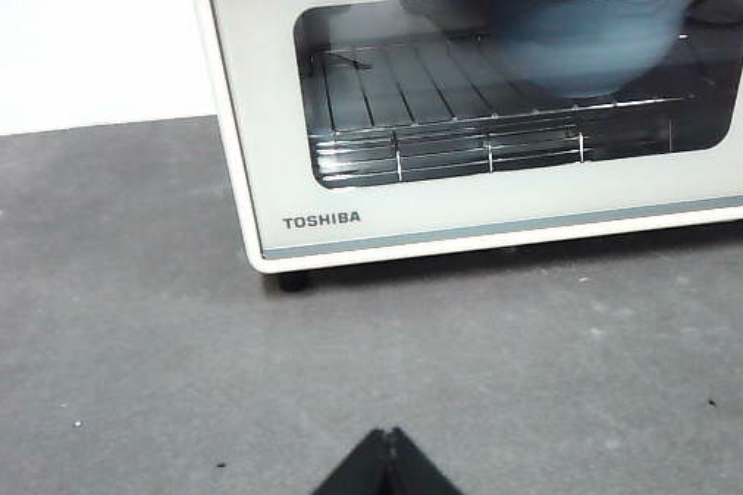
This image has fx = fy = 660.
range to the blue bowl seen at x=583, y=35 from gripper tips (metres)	0.272
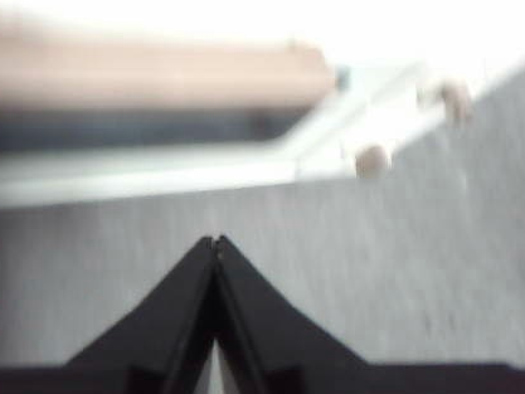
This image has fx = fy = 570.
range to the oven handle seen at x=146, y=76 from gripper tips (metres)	0.095
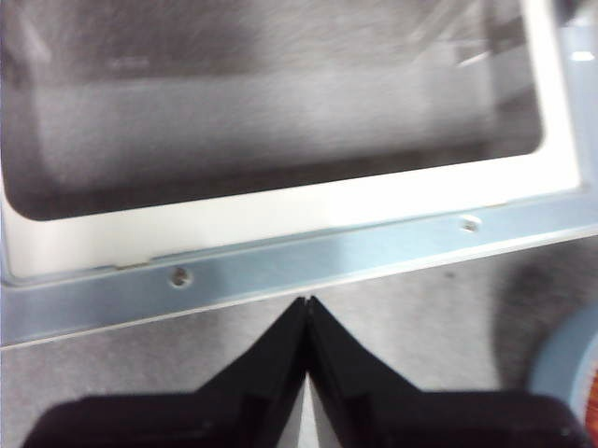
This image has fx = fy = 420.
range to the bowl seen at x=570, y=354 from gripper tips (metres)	0.143
